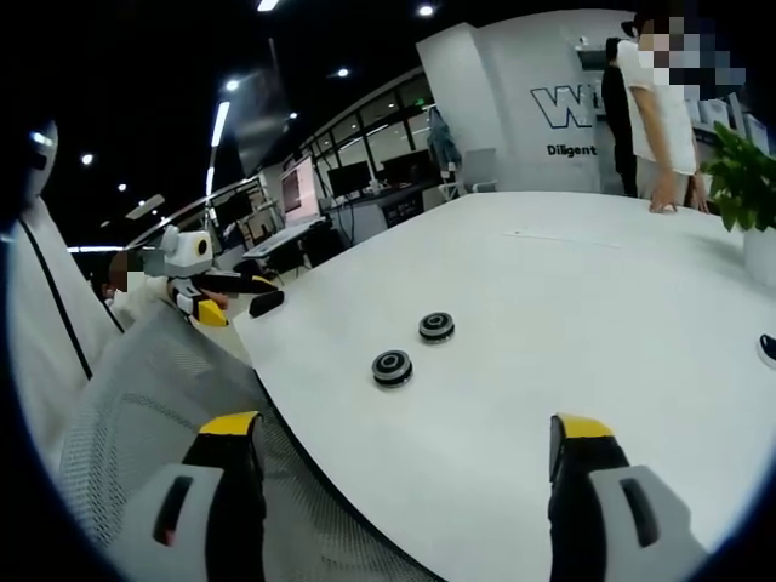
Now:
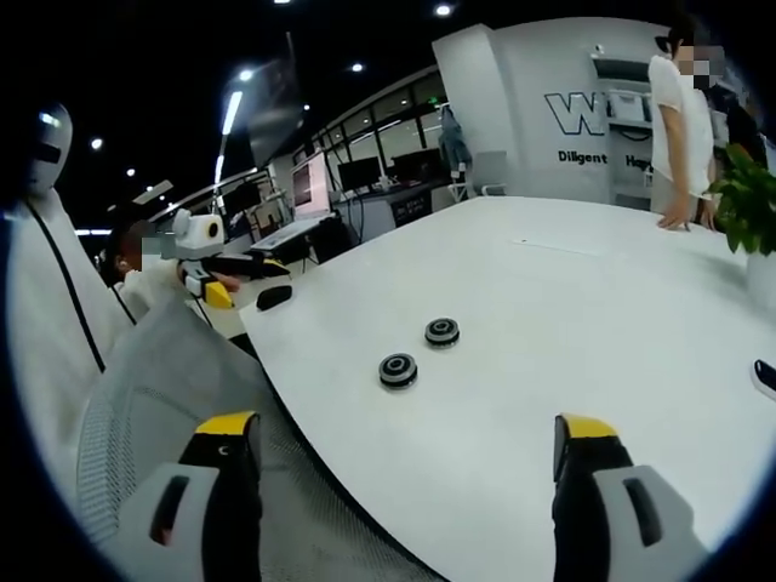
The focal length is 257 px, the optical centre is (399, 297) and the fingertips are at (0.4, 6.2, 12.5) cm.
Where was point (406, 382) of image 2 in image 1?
[400, 380]
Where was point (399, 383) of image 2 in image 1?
[393, 381]
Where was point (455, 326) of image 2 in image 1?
[449, 320]
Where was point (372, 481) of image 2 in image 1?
[368, 485]
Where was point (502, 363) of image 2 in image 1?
[499, 355]
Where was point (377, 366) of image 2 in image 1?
[371, 365]
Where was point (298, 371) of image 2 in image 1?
[292, 377]
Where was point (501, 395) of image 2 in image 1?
[499, 389]
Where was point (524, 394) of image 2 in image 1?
[522, 387]
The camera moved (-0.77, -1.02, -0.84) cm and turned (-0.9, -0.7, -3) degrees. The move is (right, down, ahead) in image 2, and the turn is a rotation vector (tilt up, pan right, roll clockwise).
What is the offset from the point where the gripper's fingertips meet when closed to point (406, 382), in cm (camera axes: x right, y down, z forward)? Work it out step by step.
Match in image 1: (400, 380)
Lens distortion: small
With the camera's turn undone = (400, 380) rotated by (0.9, 0.7, 3) degrees = (399, 376)
Shift in x = 399 - 406 = -7 px, too small to triangulate
Estimated depth ≈ 26.5 cm
Right of the camera ≈ 0.7 cm
Down from the camera ≈ 9.1 cm
Offset = (right, down, depth) - fingertips = (0.7, 9.1, 26.5) - (0.4, 6.2, 12.5) = (0.3, 2.9, 14.0) cm
Between the fingers? no
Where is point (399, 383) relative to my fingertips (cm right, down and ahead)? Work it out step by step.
Match in image 1: (393, 381)
Lens distortion: small
With the camera's turn undone = (393, 381) rotated by (0.9, 0.7, 3) degrees = (392, 376)
Shift in x = 392 - 399 = -7 px, too small to triangulate
Estimated depth ≈ 26.3 cm
Right of the camera ≈ -0.1 cm
Down from the camera ≈ 9.2 cm
Offset = (right, down, depth) - fingertips = (-0.1, 9.2, 26.3) - (0.4, 6.2, 12.5) = (-0.5, 3.0, 13.8) cm
Between the fingers? no
